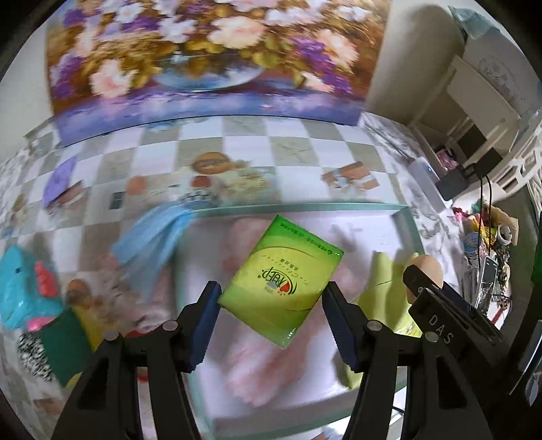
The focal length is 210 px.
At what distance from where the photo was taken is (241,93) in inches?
10.56

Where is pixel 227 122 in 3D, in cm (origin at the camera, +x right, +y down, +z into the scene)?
(-6.7, -17.2, 28.9)

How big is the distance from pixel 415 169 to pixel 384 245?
20.0 centimetres

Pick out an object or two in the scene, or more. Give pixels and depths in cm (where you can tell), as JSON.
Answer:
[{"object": "green tissue pack", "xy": [281, 286], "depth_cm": 10.6}, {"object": "tray", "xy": [339, 206], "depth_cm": 23.1}, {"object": "dark green sponge", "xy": [64, 349]}, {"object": "pink towel", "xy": [257, 366], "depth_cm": 14.2}, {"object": "teal toy", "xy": [20, 288]}, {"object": "blue face mask", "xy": [152, 244], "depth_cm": 14.8}]

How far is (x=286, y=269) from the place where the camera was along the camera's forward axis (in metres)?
0.11

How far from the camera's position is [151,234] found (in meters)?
0.15

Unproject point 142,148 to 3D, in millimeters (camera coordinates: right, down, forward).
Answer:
(-188, -124, 247)

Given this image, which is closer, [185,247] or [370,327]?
[370,327]

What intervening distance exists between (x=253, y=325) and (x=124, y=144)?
12.66 inches

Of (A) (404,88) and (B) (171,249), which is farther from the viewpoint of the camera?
(A) (404,88)

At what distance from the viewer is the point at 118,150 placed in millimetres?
239

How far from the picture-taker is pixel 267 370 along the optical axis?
5.58 inches

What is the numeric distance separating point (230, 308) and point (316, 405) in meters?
0.17

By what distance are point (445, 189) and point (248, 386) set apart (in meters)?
0.42

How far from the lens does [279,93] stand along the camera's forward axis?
0.28 metres

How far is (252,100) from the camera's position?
28.2 centimetres

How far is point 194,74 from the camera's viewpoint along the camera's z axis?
0.23 meters

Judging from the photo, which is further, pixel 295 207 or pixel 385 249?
pixel 385 249
